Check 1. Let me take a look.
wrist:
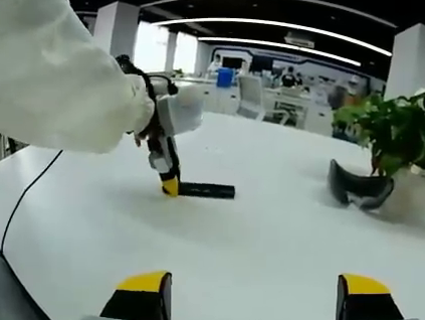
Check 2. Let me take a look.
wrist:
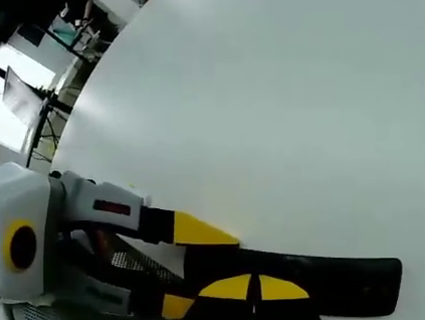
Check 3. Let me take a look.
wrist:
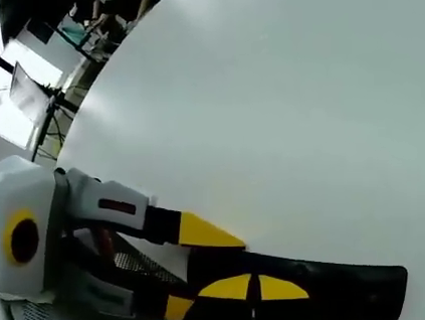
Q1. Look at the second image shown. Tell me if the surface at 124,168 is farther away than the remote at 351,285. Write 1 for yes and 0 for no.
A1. 1

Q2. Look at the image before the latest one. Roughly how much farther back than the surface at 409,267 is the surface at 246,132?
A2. Around 0.106 m deeper.

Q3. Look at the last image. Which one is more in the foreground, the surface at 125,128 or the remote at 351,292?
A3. The remote at 351,292, it seems.

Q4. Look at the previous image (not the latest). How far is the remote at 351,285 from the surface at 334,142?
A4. Best guess: 0.101 m.

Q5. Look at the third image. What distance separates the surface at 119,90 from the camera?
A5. 0.435 m from the camera.

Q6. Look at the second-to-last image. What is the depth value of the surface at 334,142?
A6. It's roughly 0.136 m from the lens.

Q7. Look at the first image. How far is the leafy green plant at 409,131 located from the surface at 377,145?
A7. Estimated: 0.105 m.

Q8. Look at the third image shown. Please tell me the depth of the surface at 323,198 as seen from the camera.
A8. Approximately 0.129 m.

